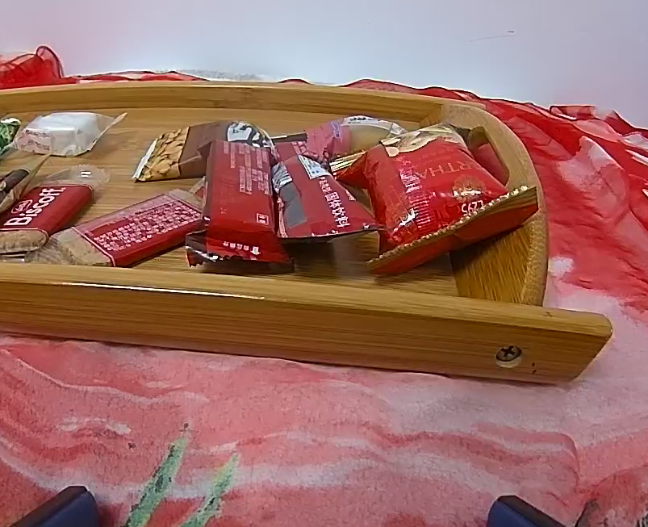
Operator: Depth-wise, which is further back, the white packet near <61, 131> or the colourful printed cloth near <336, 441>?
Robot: the white packet
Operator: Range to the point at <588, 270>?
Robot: 0.252 m
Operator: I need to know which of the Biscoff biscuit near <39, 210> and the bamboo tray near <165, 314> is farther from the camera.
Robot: the Biscoff biscuit
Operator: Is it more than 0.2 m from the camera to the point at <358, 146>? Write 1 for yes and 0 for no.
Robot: 1
